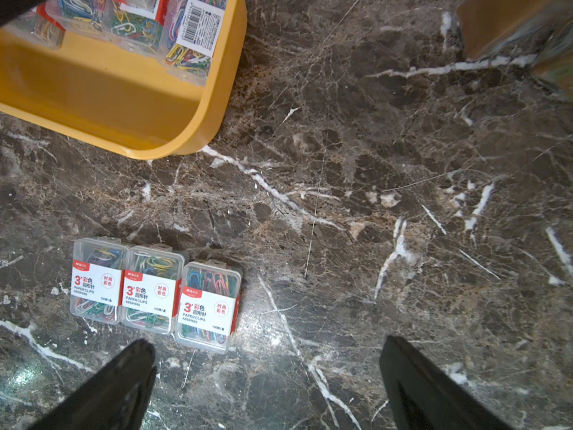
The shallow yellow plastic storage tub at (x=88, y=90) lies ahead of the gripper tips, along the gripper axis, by 18.7 centimeters.
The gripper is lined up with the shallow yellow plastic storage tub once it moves 17.1 centimeters left and 8.4 centimeters up.
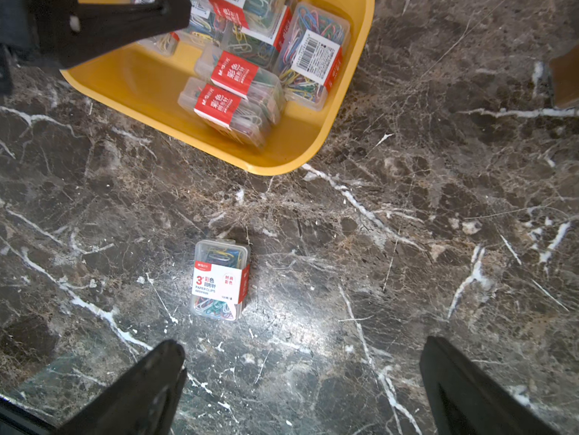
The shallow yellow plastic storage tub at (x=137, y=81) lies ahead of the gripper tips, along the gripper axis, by 22.4 centimeters.
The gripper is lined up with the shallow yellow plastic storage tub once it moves 17.4 centimeters left and 8.0 centimeters up.
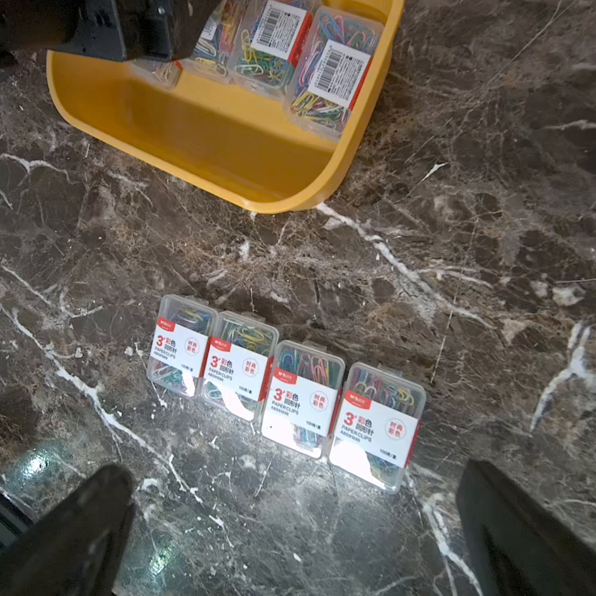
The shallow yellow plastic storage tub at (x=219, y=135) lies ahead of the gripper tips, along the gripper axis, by 24.4 centimeters.
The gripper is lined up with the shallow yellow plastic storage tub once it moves 6.5 centimeters left and 6.2 centimeters up.
